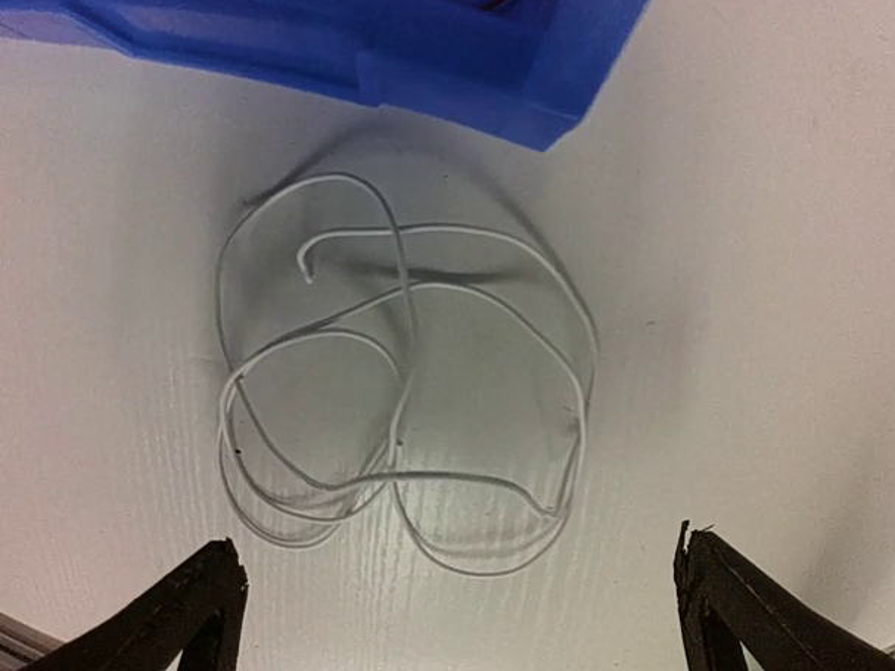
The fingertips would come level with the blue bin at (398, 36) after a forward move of 1 inch.
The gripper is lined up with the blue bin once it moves 0 inches left and 4 inches up.
